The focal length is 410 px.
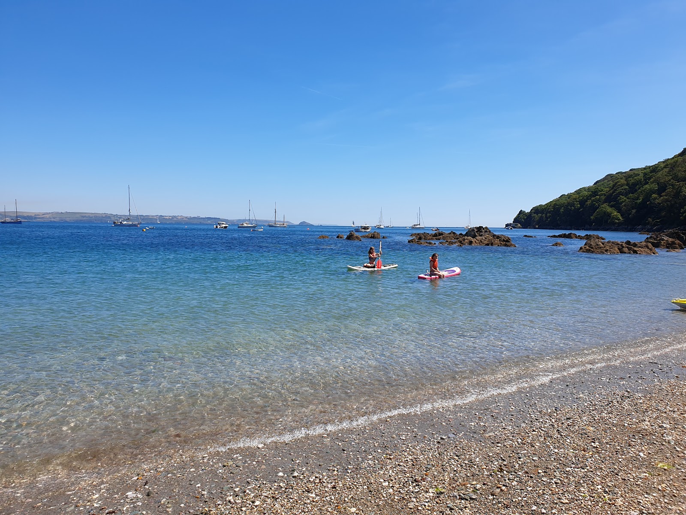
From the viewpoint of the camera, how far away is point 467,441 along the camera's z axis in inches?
261

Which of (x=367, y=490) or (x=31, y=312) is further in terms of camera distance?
(x=31, y=312)

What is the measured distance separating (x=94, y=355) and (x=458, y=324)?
11.9 metres

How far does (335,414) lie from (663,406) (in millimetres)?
6305

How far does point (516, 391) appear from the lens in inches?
353

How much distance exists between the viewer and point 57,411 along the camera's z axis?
7914 mm

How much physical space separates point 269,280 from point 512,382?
20.2m

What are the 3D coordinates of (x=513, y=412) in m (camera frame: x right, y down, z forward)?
(3.26, 2.95, 7.82)

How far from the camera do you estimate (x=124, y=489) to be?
5461 mm

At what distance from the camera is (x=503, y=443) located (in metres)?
6.51

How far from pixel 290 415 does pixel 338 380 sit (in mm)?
2098

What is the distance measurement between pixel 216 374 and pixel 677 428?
9290mm

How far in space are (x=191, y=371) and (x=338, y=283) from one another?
53.9 feet

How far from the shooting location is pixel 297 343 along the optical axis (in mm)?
12750

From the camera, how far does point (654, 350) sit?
1203 centimetres

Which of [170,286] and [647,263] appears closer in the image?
[170,286]

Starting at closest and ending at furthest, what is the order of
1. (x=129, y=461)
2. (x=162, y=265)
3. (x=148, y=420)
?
(x=129, y=461), (x=148, y=420), (x=162, y=265)

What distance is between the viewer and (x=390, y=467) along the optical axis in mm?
5836

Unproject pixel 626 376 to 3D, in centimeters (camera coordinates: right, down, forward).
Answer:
(677, 284, 980)

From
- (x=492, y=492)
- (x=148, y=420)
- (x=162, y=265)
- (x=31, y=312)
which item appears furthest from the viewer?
(x=162, y=265)

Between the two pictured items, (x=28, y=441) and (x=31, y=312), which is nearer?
(x=28, y=441)

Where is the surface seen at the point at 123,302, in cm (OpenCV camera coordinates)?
(-1016, 207, 1898)

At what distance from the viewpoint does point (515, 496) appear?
5.11 meters
